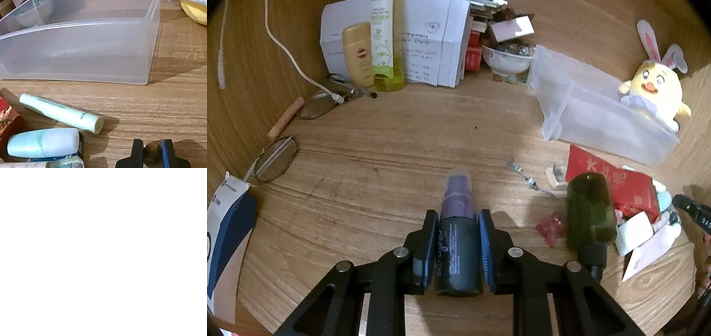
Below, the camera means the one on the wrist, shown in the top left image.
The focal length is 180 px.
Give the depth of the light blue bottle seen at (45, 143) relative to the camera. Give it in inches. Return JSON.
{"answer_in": 5.1}

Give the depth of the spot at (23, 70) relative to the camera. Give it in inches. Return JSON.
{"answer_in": 8.7}

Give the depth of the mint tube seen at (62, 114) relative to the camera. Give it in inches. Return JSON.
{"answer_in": 6.1}

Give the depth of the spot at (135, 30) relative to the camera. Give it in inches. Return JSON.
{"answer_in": 5.1}

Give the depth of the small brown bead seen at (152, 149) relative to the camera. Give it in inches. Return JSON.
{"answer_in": 4.5}

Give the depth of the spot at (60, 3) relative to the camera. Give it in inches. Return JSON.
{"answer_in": 11.8}

